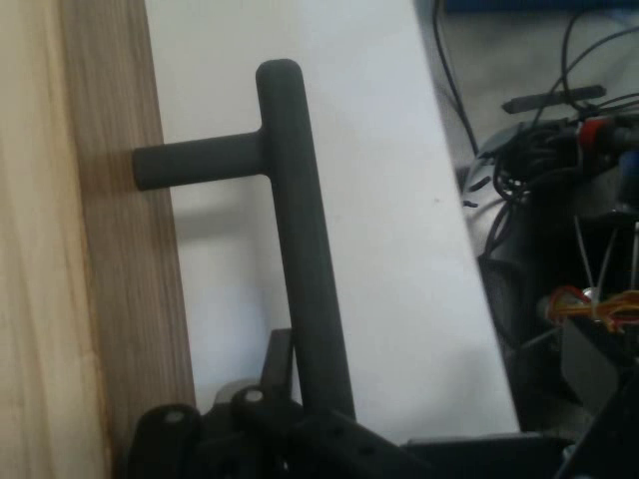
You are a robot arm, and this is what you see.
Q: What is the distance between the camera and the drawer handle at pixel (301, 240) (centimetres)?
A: approx. 16.9 centimetres
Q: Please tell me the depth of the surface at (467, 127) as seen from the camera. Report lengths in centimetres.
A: approx. 84.4 centimetres
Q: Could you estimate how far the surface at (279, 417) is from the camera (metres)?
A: approx. 0.119 metres
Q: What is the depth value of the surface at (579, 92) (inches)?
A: approx. 34.0 inches
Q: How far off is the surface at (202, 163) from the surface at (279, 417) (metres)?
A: approx. 0.085 metres
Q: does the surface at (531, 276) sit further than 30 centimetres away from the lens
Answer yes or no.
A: yes
